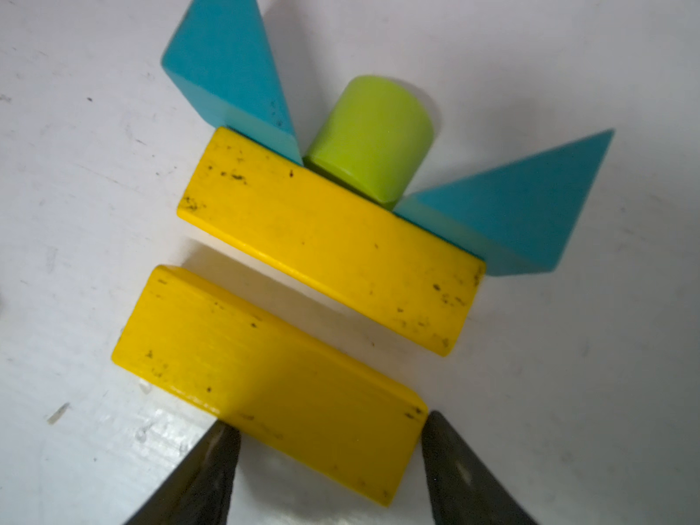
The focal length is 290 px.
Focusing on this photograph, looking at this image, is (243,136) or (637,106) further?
(637,106)

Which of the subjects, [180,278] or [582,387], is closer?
[180,278]

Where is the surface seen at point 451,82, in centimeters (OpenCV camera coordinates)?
(3.6, -6.1, 10.9)

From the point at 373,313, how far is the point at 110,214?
0.309 ft

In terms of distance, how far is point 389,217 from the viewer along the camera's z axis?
8.9 centimetres

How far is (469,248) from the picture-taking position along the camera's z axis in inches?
3.48

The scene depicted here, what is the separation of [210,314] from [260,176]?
0.135ft

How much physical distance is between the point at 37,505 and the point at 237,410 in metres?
0.08

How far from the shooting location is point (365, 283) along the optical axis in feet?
0.29

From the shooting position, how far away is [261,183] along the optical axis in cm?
8.6

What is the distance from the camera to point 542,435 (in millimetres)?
105

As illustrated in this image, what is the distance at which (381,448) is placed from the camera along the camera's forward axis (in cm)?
8.6

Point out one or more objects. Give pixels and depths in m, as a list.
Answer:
- yellow bar [331,236]: 0.087 m
- lime-green block [369,136]: 0.089 m

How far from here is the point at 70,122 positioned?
9.6cm

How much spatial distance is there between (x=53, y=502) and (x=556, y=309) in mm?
179

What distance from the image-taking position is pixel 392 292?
0.09 m

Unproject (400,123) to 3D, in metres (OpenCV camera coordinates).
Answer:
(0.015, -0.039, 0.090)
